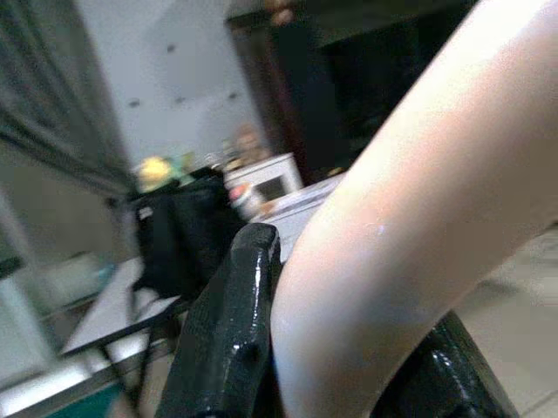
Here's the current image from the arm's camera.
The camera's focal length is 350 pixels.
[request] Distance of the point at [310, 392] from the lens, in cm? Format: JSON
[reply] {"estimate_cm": 5.9}
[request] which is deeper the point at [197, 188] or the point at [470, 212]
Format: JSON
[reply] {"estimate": "point at [197, 188]"}
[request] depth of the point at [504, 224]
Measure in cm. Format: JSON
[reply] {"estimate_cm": 6.4}
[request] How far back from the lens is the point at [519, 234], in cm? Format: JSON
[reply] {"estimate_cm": 6.7}
